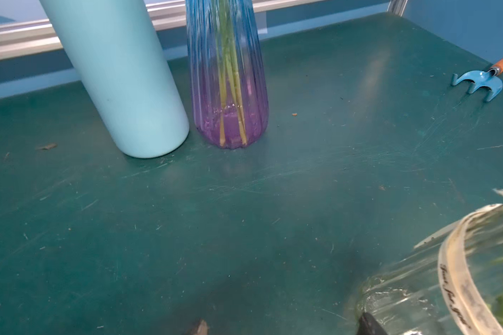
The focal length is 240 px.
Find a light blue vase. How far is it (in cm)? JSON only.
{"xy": [111, 63], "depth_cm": 22.2}
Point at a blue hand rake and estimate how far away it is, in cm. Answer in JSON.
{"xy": [480, 79], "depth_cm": 44.9}
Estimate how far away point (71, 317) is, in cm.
20.6
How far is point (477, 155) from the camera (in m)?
0.347
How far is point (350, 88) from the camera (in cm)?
42.5
